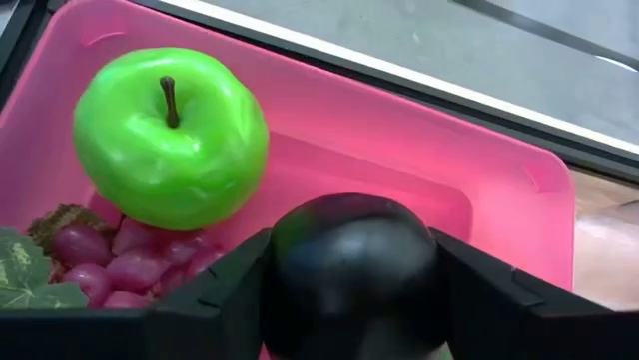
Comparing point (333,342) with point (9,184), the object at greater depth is point (9,184).
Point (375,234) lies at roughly 3.1 inches from the camera.
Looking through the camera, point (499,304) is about 2.6 inches away.
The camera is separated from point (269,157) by 7.9 inches.
